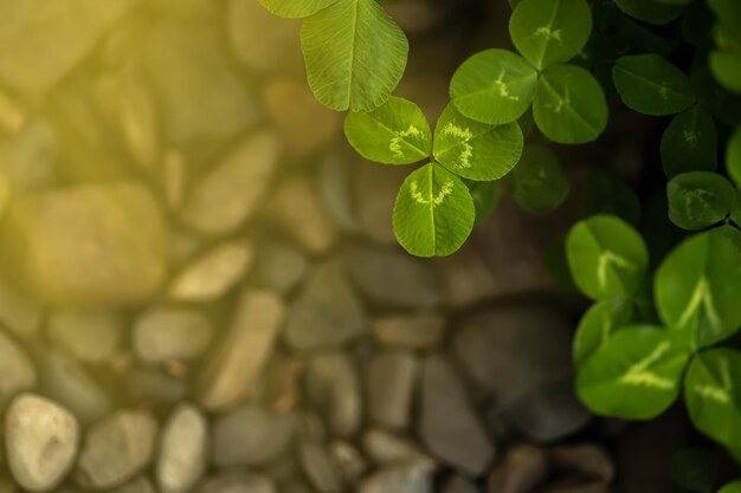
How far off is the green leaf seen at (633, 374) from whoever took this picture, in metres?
Around 0.307 metres.

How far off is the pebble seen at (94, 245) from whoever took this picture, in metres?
Around 0.426 metres.

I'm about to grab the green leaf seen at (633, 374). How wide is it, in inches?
roughly 0.8 inches

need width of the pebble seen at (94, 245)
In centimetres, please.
4.3 centimetres

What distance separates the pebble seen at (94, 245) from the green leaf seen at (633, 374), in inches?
Just about 7.3 inches.

